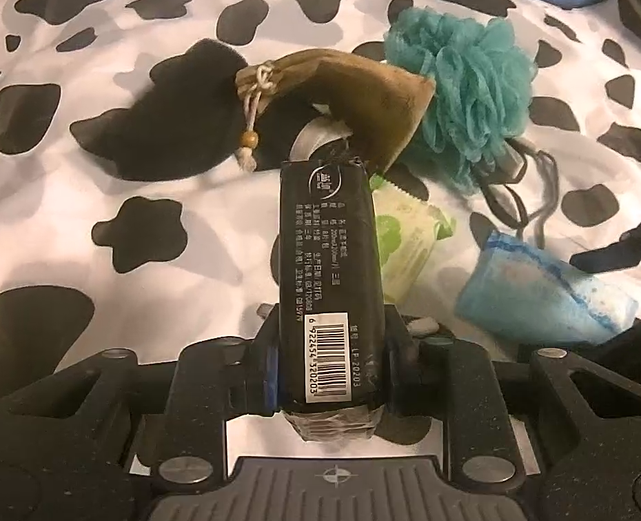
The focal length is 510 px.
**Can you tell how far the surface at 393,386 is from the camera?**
0.107 m

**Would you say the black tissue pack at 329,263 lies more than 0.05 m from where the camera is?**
yes

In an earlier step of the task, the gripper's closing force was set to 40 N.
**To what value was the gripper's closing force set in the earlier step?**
40 N.

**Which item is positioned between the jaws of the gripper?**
A black package with a white barcode label is between the gripper's jaws.

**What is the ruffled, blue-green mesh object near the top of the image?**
A bath pouf.

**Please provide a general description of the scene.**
A black gripper extends from the bottom of the image towards several small items lying on white fabric with dark patches. The items include a dark package with a barcode, a brown drawstring pouch, a green packet, a light blue packet and a ruffled mesh item.

